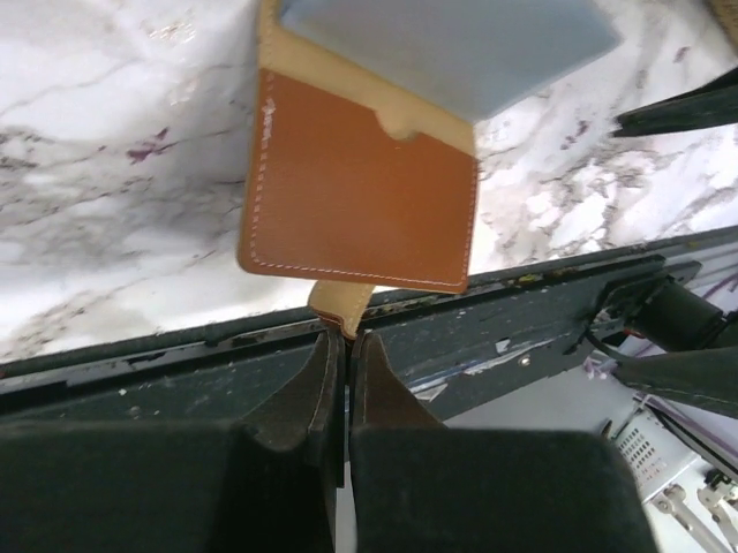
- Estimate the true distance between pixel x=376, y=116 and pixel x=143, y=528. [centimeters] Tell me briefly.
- Estimated: 14.0 centimetres.
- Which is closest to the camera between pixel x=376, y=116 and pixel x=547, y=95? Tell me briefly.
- Pixel x=376, y=116, I think.
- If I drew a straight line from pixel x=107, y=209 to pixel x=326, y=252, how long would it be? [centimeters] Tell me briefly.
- Approximately 7.1 centimetres.
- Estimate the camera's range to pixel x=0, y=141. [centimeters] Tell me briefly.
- About 11.7 centimetres from the camera.
